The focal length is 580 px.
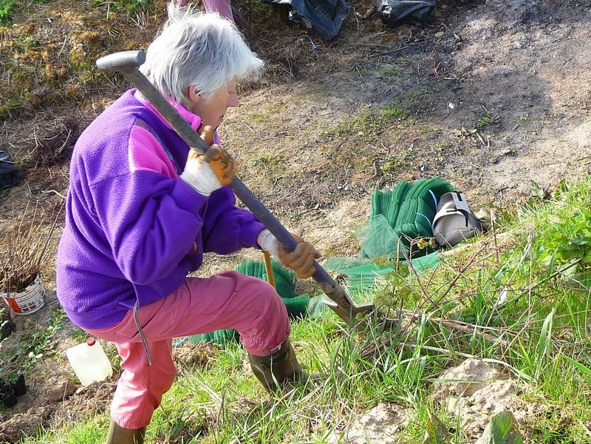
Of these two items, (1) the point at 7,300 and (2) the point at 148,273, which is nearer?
(2) the point at 148,273

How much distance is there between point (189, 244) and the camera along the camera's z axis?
2.00 meters

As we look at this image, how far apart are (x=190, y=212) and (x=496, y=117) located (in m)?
4.33

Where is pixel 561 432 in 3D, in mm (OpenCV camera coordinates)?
(869, 686, 1906)

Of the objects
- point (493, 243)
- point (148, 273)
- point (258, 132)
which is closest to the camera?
point (148, 273)

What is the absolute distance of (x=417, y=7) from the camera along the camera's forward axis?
22.6ft

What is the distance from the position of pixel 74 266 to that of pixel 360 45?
18.4 ft

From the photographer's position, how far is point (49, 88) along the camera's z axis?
674cm

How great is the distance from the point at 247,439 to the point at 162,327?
0.54 meters

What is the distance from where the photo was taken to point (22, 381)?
3.83 metres

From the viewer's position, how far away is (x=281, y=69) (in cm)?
682

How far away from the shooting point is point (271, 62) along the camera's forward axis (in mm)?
6914

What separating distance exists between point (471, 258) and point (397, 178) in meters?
2.38

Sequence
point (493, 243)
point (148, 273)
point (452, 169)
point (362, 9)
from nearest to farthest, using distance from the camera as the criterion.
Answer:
point (148, 273), point (493, 243), point (452, 169), point (362, 9)

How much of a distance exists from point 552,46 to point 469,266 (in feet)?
14.9

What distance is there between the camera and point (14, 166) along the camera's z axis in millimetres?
5918

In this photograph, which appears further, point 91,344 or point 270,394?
point 91,344

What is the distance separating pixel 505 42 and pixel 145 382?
221 inches

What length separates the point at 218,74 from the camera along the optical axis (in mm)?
2129

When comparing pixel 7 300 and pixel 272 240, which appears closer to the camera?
pixel 272 240

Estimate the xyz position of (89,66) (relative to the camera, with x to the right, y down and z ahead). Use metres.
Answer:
(-2.42, -1.82, 6.84)

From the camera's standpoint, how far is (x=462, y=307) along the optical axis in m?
2.53

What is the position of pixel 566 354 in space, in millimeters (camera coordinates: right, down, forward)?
(994, 487, 2145)
